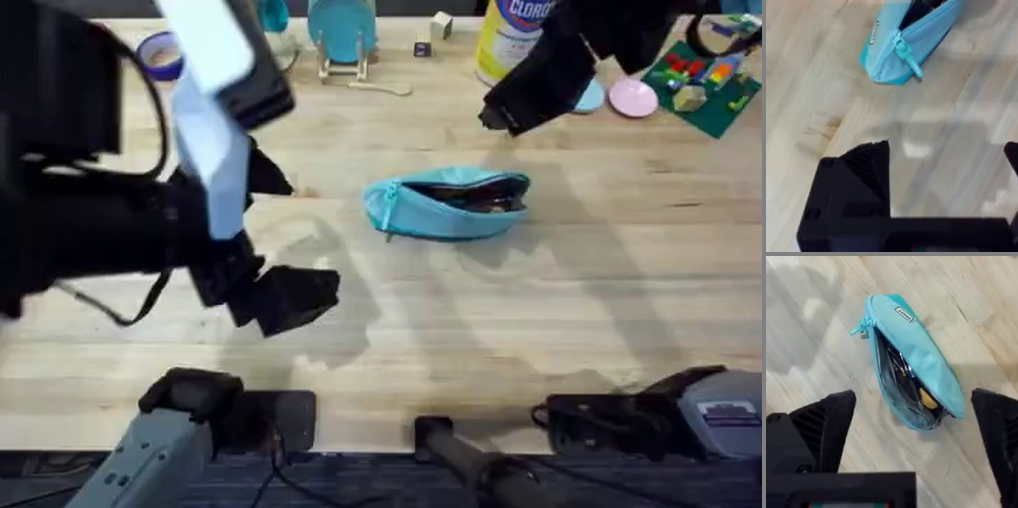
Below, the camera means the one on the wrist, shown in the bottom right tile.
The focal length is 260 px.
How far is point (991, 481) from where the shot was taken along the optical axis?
1.465 feet

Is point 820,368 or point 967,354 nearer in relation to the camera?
point 967,354

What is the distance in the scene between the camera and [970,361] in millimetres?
432

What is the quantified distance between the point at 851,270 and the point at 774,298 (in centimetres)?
14.9

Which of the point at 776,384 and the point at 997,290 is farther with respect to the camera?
the point at 776,384

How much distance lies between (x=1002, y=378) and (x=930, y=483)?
0.746 ft

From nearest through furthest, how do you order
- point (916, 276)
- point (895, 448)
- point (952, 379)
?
1. point (952, 379)
2. point (916, 276)
3. point (895, 448)

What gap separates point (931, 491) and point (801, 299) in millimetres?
417

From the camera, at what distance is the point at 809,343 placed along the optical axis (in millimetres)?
471

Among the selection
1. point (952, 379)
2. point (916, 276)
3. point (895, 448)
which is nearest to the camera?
point (952, 379)

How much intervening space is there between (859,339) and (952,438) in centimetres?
24.1

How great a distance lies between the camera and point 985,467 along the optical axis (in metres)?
0.45

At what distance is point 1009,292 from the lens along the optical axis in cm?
41.1

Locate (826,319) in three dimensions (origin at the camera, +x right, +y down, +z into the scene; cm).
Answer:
(-11.5, -11.0, 46.3)

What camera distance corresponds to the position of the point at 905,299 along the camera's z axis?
43.8 cm

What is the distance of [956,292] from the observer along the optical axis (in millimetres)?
424

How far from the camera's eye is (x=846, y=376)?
467 mm

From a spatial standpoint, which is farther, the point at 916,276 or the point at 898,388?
the point at 916,276

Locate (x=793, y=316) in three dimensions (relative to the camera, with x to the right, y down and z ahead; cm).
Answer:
(-17.5, -11.7, 47.1)

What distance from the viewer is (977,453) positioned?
0.45 m

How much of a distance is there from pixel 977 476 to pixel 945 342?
245mm

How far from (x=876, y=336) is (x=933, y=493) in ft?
0.99

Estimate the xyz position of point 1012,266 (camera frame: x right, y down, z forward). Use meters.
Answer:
(0.200, -0.192, 0.407)
